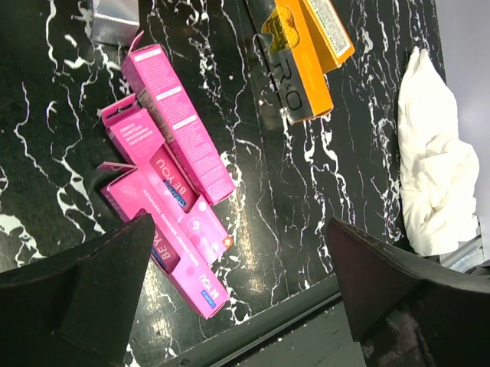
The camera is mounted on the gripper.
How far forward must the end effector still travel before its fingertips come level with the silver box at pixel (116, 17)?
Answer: Only counting the approach direction, the silver box at pixel (116, 17) is forward of the fingertip plane by 18.6 cm.
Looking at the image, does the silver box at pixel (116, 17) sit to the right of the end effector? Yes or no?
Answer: No.
